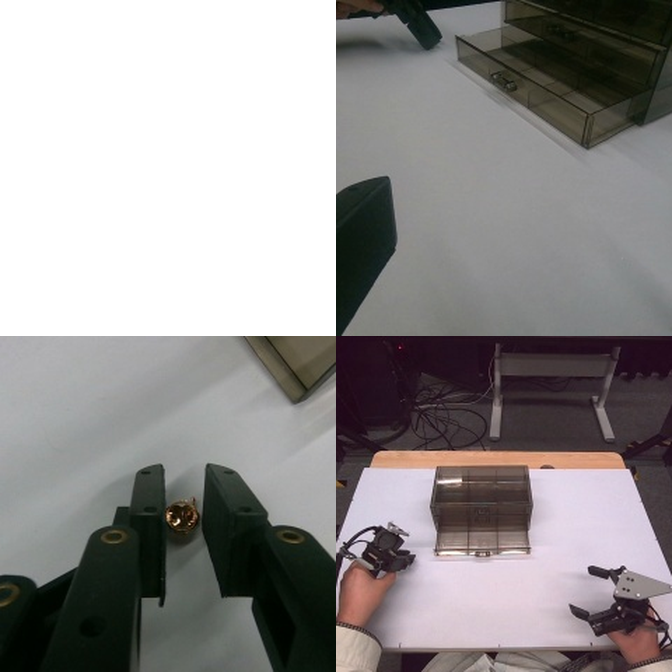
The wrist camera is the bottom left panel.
Input: Is the distance from the camera to pixel (150,542) smaller than the distance from the camera to pixel (196,545)? True or false?
Output: True
Input: Please give distance of pixel (0,409) from pixel (210,472). Round it.
Output: 0.09 m
Input: How far from the camera would you say pixel (319,389) is? Round it.
Output: 0.12 m
Input: Which one is deeper in the image, pixel (164,554) or pixel (266,500)?
Output: Pixel (266,500)
Input: What's the distance to pixel (0,409) from the camera position? Round it.
Output: 0.12 m
Input: depth of pixel (210,472)
Round it.
Output: 0.10 m
